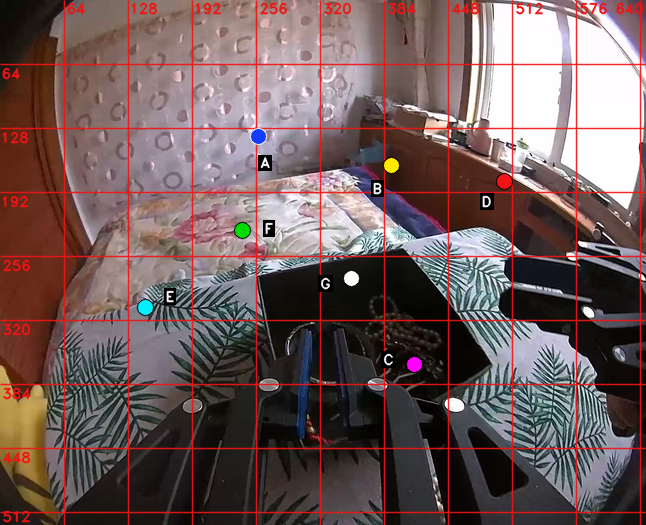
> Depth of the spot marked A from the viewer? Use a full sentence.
The z-distance from the camera to the spot marked A is 1618 millimetres.
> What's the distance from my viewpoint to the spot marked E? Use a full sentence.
The spot marked E has a depth from the camera of 219 millimetres.
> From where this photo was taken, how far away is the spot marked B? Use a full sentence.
From the viewpoint of this photo, the spot marked B is 1699 millimetres away.
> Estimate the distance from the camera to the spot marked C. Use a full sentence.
In this image, the depth of the spot marked C is roughly 175 millimetres.
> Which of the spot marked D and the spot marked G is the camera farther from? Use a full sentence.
When the spot marked D and the spot marked G are compared by camera distance, the farther is the spot marked D.
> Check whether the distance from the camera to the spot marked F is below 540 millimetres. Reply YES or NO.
NO.
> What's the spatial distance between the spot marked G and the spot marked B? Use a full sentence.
As the crow flies, the spot marked G to the spot marked B is 1777 millimetres.
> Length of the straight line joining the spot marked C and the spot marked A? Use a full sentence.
The spot marked C and the spot marked A are 1902 millimetres apart.
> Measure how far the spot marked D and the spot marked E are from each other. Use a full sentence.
The vector from the spot marked D to the spot marked E has a length of 1420 millimetres.
